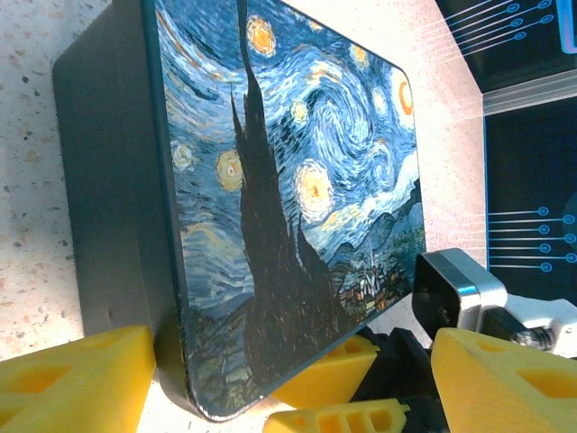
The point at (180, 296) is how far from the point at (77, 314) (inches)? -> approximately 3 inches
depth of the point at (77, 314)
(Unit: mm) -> approximately 135 millimetres
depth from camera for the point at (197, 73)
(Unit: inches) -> approximately 4 inches
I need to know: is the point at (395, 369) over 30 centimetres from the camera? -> no
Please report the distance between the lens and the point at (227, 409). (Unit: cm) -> approximately 9 centimetres
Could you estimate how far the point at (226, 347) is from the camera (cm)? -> approximately 10 centimetres
